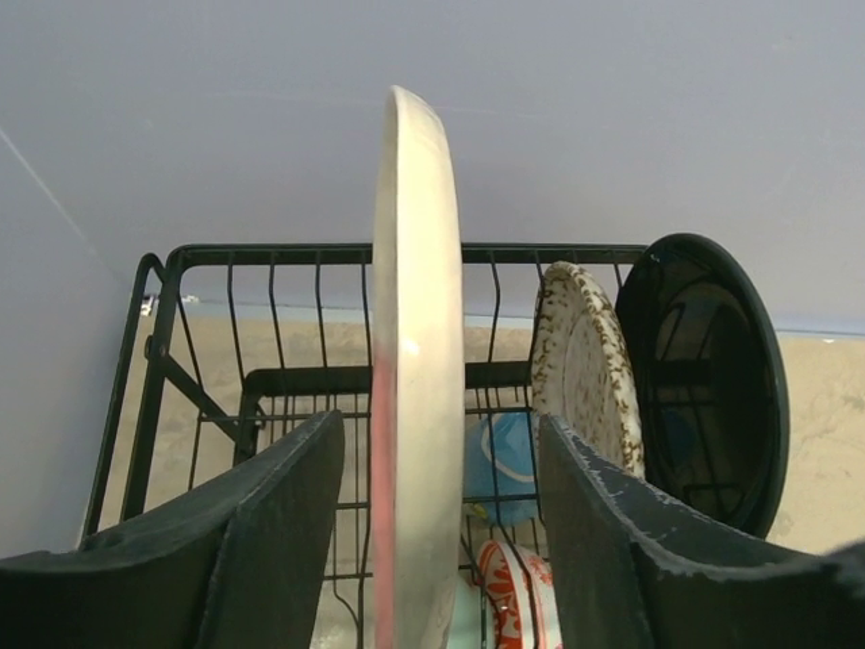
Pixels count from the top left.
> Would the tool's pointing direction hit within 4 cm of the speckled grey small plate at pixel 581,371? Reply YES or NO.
NO
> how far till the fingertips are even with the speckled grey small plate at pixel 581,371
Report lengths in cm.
7.7 cm along the approach axis.
